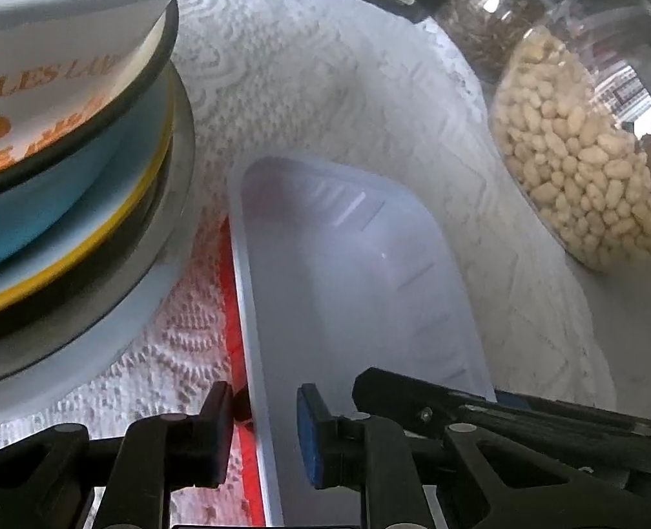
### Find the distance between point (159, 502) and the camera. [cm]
6.6 cm or so.

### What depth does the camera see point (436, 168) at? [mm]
Roughly 348 mm from the viewpoint.

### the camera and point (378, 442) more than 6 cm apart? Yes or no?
yes

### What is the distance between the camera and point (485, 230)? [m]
Somewhere near 0.344 m.

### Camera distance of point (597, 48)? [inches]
Somewhere near 14.1 in.

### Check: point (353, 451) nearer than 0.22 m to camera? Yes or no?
yes

